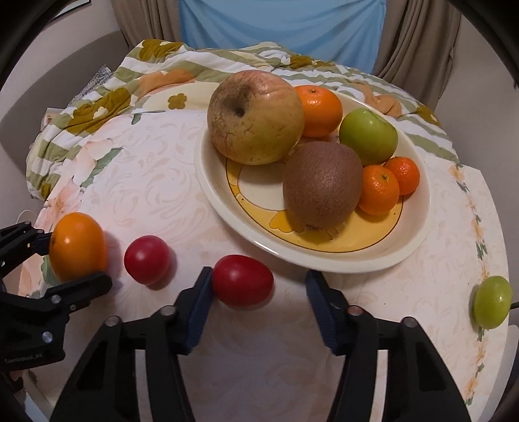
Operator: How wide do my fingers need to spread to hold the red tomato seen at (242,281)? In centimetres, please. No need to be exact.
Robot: roughly 3 centimetres
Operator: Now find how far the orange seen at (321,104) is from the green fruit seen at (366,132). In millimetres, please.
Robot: Around 46 millimetres.
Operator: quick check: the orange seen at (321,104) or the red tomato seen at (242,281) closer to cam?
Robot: The red tomato is nearer.
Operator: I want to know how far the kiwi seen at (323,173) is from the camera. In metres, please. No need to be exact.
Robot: Its depth is about 0.11 metres.
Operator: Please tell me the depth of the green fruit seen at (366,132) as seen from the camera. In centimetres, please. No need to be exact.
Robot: Somewhere near 13 centimetres.
